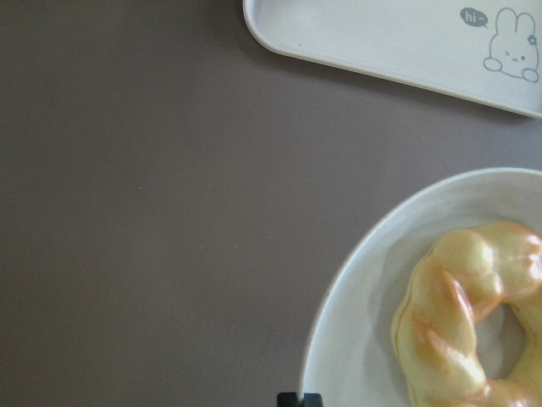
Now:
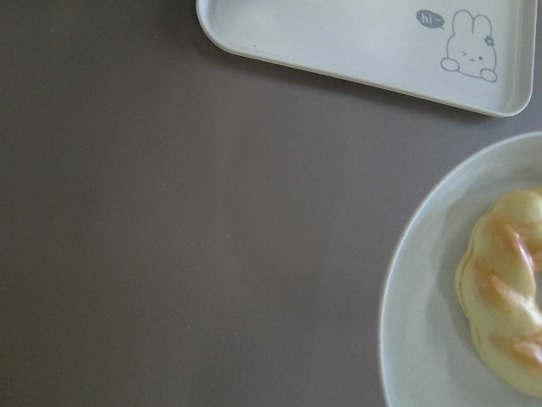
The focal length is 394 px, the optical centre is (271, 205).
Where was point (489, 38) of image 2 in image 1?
[532, 37]
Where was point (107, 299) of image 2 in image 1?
[155, 297]
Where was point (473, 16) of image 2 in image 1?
[517, 14]
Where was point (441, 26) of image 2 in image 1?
[485, 25]
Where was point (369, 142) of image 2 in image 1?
[410, 143]
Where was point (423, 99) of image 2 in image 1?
[465, 99]
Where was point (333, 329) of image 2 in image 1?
hidden
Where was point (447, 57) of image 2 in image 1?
[490, 56]
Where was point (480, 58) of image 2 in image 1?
[523, 57]
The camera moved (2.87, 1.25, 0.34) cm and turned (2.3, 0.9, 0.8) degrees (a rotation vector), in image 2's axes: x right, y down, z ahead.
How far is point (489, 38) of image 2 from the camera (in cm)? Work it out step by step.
In image 1: (532, 37)
Lens distortion: small
Corrected for the turn = (532, 37) rotated by (-2.3, -0.9, -0.8) degrees = (517, 53)
Disparity in x = 517 − 489 = 28 px
Pixels from centre = 517 − 271 = 246 px
Depth = (focal length × move right − pixels from centre × move ahead) / disparity = (394 × 2.87 − 246 × 0.34) / 28 = (1130.78 − 83.64) / 28 = 1047.14 / 28 = 37.4 cm
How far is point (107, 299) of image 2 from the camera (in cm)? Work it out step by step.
In image 1: (155, 297)
Lens distortion: small
Corrected for the turn = (155, 297) rotated by (-2.3, -0.9, -0.8) degrees = (148, 316)
Disparity in x = 148 − 107 = 41 px
Pixels from centre = 148 − 271 = -123 px
Depth = (focal length × move right − pixels from centre × move ahead) / disparity = (394 × 2.87 − (-123) × 0.34) / 41 = (1130.78 − (-41.82)) / 41 = 1172.6 / 41 = 28.6 cm
